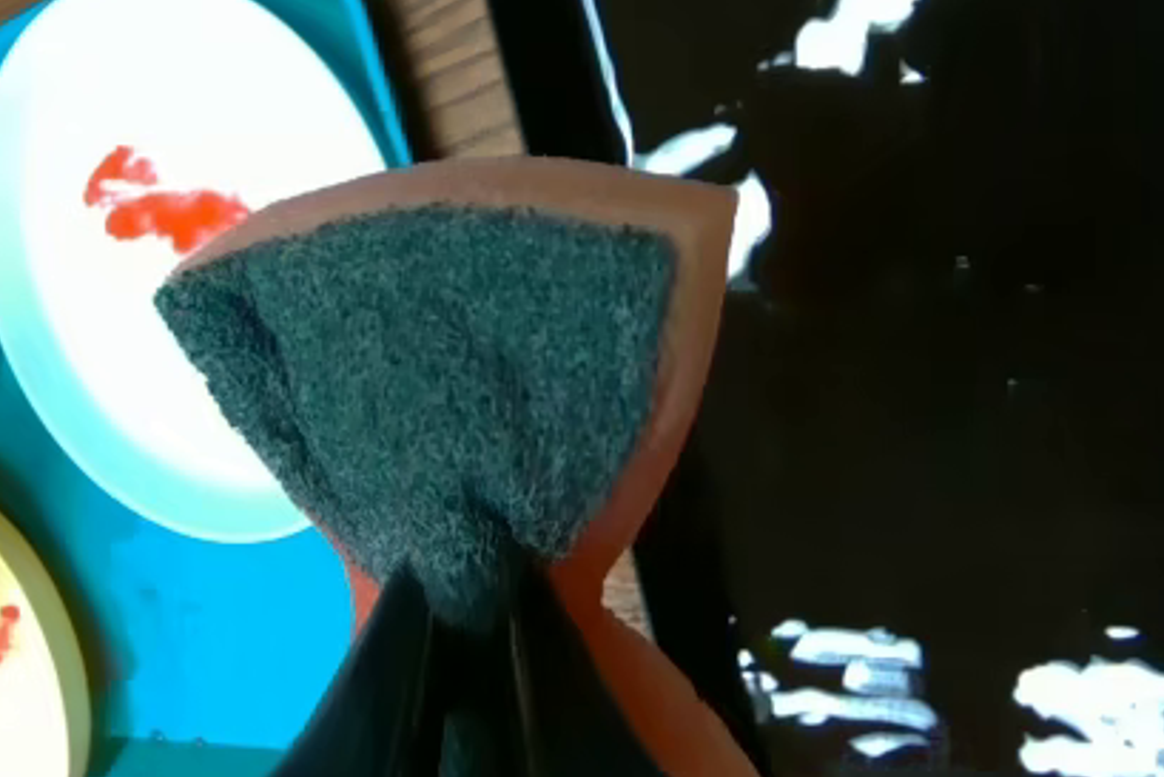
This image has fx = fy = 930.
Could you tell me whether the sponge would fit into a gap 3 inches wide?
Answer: yes
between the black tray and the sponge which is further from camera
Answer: black tray
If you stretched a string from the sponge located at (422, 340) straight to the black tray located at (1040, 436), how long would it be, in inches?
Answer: 7.3
